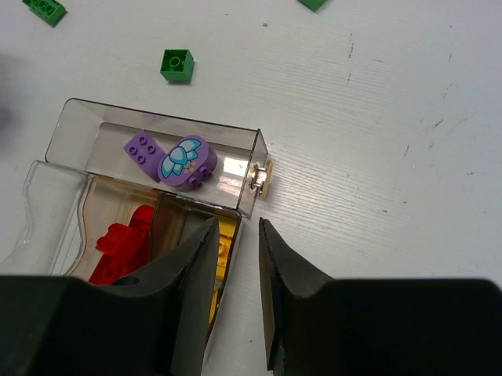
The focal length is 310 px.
From the wrist camera's view, which side of the purple brick at pixel x=142, y=148 faces toward the gripper: left or right?
A) left
B) right
Answer: B)
A graduated filter darkens the photo progressively toward its bottom edge. Which of the purple brick at pixel x=142, y=148 or the green brick at pixel x=176, y=68 gets darkened more?
A) the green brick
B) the purple brick
Answer: B)
